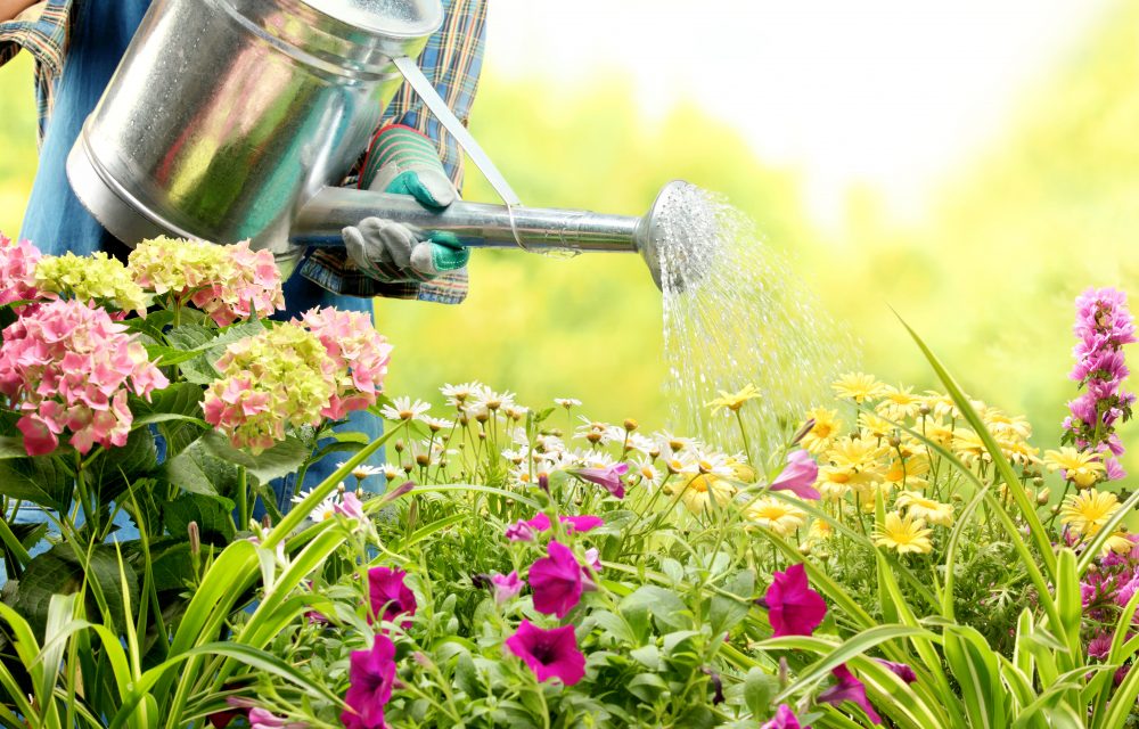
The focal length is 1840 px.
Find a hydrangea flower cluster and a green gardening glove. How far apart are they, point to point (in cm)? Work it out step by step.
Hydrangea flower cluster: at (210, 277), depth ≈ 128.7 cm
Green gardening glove: at (392, 237), depth ≈ 158.0 cm
Gap in the image plane ≈ 11.0 cm
Depth gap = 158.0 − 128.7 = 29.3 cm
Distance = √(gap in the image plane² + depth gap²) = √(11.0² + 29.3²) = 31.3 cm
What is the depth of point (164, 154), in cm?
154.6
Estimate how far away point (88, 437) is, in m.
1.125
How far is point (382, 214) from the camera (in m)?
1.616
